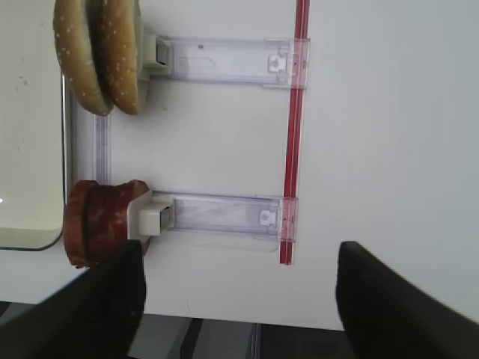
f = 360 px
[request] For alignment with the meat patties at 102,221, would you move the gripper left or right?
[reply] left
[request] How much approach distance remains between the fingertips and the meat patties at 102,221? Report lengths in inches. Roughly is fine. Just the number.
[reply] 5
